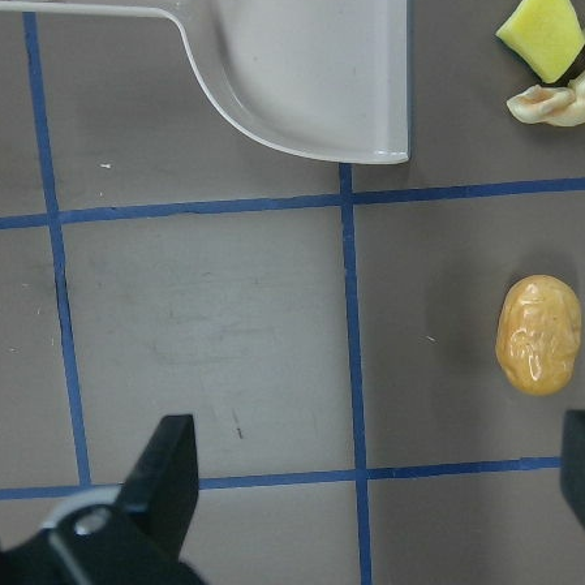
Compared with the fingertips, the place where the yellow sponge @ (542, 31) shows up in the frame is higher.
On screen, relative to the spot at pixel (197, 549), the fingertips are higher.
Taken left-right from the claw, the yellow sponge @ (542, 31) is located 135 millimeters to the right.
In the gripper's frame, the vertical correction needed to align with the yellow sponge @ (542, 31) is 151 millimeters up.
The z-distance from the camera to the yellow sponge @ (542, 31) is 450 millimeters.
